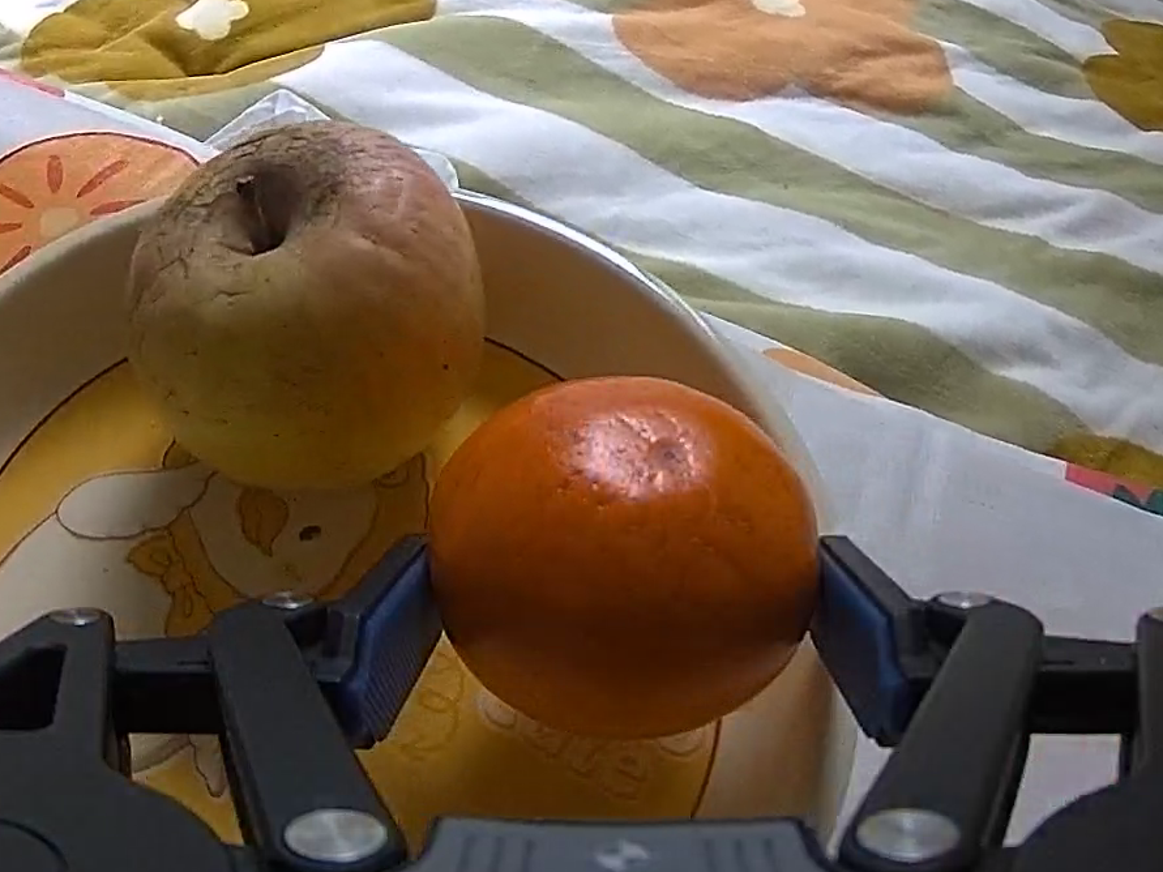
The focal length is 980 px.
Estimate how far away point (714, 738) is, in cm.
17.3
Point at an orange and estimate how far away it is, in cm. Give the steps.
Location: (624, 537)
Opposite edges: (431, 558), (816, 558)
Size in the image = 816 − 431 = 385 px
Physical size ≈ 5.1 cm
Depth = focal length × physical size ÷ size in the image = 980 × 5.1 ÷ 385 = 13.0 cm
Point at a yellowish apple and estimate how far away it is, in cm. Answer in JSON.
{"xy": [306, 290], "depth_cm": 15.8}
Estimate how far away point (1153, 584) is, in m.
0.215
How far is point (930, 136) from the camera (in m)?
0.643
